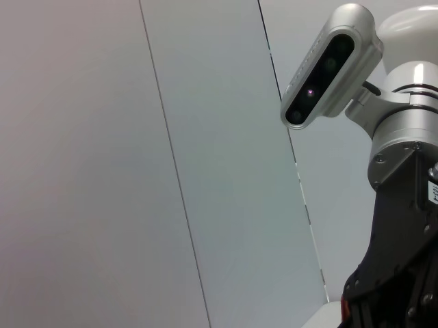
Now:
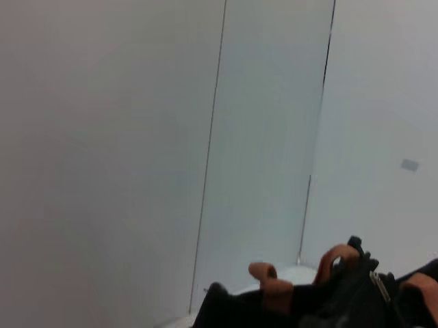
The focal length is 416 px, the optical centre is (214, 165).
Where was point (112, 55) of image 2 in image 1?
[55, 160]
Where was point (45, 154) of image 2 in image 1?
[12, 285]
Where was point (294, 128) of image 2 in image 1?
[271, 160]
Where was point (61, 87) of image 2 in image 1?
[9, 211]
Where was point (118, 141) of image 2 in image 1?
[88, 242]
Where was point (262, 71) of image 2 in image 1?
[218, 119]
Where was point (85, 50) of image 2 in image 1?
[23, 166]
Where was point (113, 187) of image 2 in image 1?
[98, 291]
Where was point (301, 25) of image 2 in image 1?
[241, 64]
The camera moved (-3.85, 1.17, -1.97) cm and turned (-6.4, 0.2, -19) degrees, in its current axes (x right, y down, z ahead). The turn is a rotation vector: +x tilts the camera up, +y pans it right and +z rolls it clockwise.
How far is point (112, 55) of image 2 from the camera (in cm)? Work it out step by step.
In image 1: (55, 160)
Lens distortion: small
Corrected for the turn = (55, 160) rotated by (6.4, -0.2, 19) degrees = (69, 61)
Shift in x = 69 − 112 = -43 px
Pixels from centre = 69 − 214 = -145 px
Depth = (focal length × move right − pixels from centre × move ahead) ÷ shift = (416 × (-3.85) − (-145) × (-1.97)) ÷ (-43) = (-1601.6 − 285.65) ÷ (-43) = -1887.25 ÷ (-43) = 43.9 cm
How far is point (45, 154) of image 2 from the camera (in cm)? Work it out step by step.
In image 1: (12, 285)
Lens distortion: small
Corrected for the turn = (12, 285) rotated by (6.4, -0.2, 19) degrees = (-7, 166)
Shift in x = -7 − 45 = -52 px
Pixels from centre = -7 − 214 = -221 px
Depth = (focal length × move right − pixels from centre × move ahead) ÷ shift = (416 × (-3.85) − (-221) × (-1.97)) ÷ (-52) = (-1601.6 − 435.37) ÷ (-52) = -2036.97 ÷ (-52) = 39.2 cm
